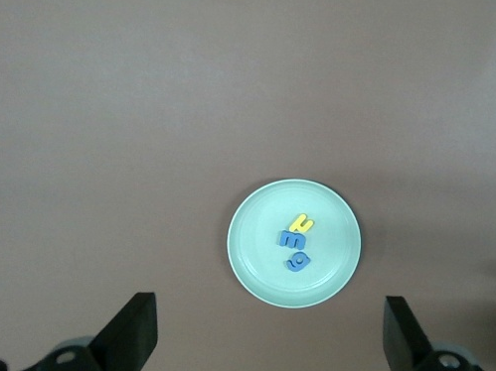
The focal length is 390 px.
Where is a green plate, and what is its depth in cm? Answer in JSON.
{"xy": [248, 265], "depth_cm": 59.4}
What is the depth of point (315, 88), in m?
0.576
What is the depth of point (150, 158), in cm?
58.1
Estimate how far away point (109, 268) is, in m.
0.599
